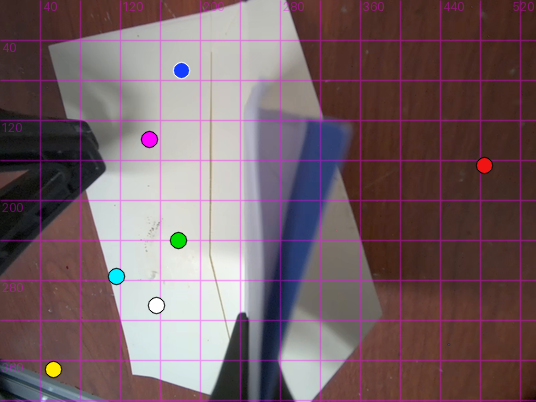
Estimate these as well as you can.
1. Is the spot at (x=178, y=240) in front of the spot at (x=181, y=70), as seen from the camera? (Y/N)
N
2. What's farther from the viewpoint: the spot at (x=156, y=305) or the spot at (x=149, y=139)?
The spot at (x=156, y=305)
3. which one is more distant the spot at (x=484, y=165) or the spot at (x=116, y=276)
The spot at (x=116, y=276)
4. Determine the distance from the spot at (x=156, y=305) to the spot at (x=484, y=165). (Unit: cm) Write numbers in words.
Nineteen centimetres
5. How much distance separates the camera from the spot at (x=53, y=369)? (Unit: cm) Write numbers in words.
Twenty-one centimetres
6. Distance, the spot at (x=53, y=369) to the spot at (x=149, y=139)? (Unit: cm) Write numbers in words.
Twenty-six centimetres
